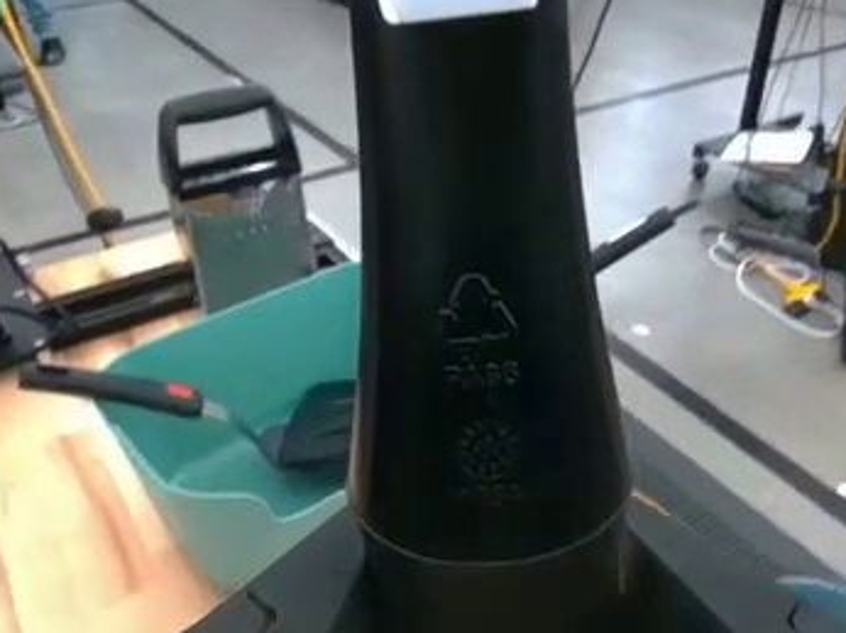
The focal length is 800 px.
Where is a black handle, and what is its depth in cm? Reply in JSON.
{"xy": [174, 399], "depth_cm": 54.6}
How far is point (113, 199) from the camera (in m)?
3.096
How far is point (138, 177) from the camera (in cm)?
326.7
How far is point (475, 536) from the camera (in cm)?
7.8
